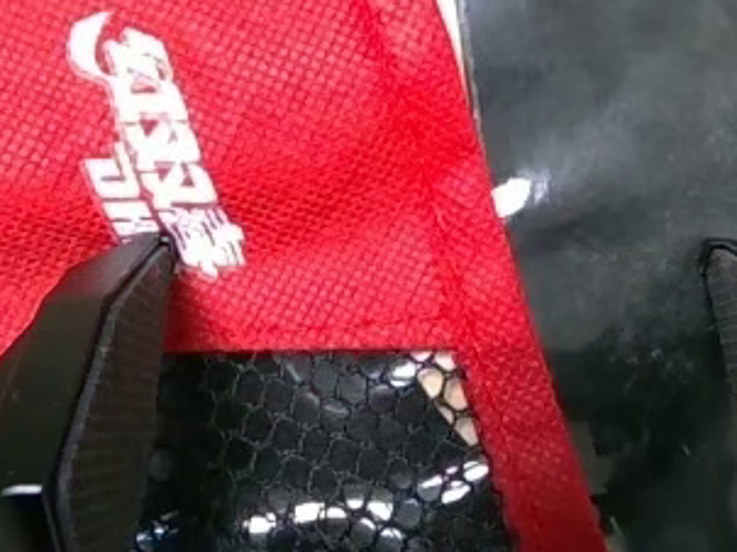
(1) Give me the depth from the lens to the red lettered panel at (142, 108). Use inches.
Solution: 5.3 in
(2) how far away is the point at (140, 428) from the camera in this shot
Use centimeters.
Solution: 11.4 cm
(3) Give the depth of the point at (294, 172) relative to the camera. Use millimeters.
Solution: 137 mm
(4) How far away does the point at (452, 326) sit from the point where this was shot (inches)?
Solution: 5.7 in
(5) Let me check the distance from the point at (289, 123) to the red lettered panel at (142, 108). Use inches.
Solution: 0.8 in
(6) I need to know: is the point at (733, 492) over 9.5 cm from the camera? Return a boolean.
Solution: True
